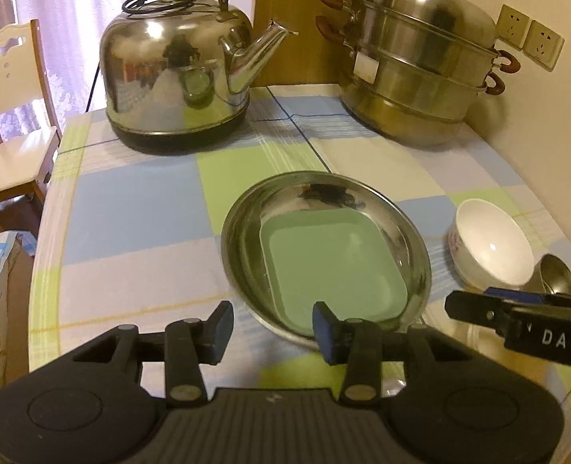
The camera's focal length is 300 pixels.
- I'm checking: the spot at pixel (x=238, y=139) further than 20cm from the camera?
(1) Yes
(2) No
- 1
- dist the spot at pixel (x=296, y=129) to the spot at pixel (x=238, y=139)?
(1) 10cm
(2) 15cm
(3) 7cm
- 1
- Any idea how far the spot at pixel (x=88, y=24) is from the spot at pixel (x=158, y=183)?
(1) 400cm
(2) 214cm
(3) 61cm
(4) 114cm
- 4
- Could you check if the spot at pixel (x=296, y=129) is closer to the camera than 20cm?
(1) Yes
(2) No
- 2
